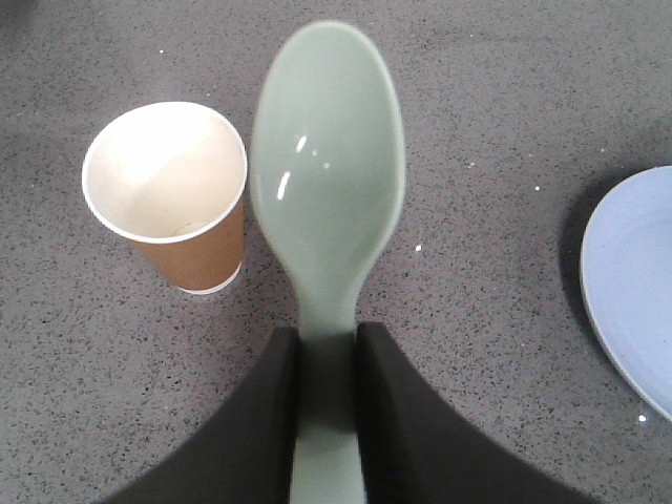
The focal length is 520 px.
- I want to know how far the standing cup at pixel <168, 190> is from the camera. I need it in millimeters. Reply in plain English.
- The estimated depth of the standing cup at pixel <168, 190> from the camera is 346mm.
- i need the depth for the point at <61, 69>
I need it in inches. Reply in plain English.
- The distance between the lens and the point at <61, 69> is 18in.
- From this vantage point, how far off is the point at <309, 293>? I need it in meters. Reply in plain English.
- From the viewpoint of this photo, the point at <309, 293> is 0.13m away.
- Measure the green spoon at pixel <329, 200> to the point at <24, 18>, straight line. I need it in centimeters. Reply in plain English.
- The straight-line distance between the green spoon at pixel <329, 200> and the point at <24, 18> is 49cm.
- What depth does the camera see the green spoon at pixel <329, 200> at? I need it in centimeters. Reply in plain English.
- The green spoon at pixel <329, 200> lies at roughly 14cm from the camera.
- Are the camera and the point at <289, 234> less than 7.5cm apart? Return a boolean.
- False
